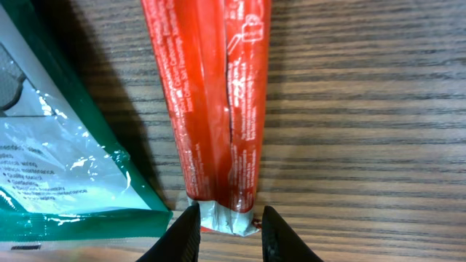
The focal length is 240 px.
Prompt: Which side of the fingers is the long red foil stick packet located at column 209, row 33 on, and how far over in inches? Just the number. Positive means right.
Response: -0.2

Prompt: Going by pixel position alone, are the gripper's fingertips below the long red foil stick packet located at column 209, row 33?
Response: yes

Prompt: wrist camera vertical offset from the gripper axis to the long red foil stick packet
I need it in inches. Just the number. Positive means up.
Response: 2.7

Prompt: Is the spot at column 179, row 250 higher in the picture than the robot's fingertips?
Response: no

